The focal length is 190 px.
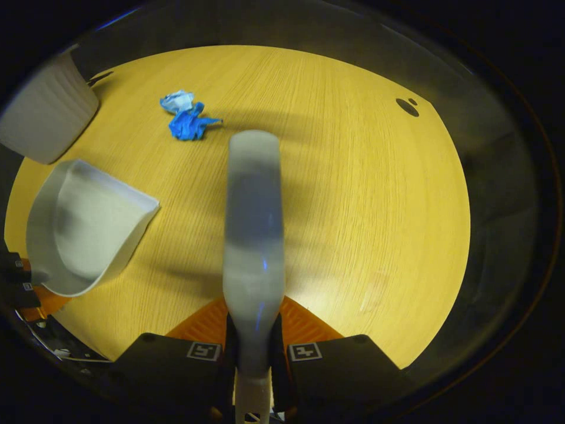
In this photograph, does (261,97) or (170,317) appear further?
(261,97)

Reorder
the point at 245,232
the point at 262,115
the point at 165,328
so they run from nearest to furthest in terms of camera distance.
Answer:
the point at 245,232 < the point at 165,328 < the point at 262,115

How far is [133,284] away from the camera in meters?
0.15

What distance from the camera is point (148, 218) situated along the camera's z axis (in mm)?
159

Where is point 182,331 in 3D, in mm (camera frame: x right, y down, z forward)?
(-51, 75, 72)

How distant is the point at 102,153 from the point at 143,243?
0.17 meters

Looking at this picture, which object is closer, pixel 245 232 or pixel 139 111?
pixel 245 232

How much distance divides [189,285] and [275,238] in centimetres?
12.3

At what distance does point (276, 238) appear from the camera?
0.352ft

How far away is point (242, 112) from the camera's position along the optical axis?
0.21 meters

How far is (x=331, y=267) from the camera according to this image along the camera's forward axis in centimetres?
18.4

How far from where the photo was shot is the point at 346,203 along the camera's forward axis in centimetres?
20.1

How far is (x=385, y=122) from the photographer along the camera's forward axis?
0.25m

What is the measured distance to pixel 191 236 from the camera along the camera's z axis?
170 millimetres

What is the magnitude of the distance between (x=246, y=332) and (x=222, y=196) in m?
0.14

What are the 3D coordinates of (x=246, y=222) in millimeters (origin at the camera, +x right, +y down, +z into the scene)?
(-20, 7, 104)

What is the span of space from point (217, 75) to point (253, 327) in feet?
1.21

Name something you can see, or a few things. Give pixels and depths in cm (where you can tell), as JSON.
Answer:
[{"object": "dustpan", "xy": [86, 227]}, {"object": "small broom", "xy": [253, 224], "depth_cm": 10.4}, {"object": "bin", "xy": [45, 115]}, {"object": "scraps", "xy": [186, 118], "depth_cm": 17.2}]
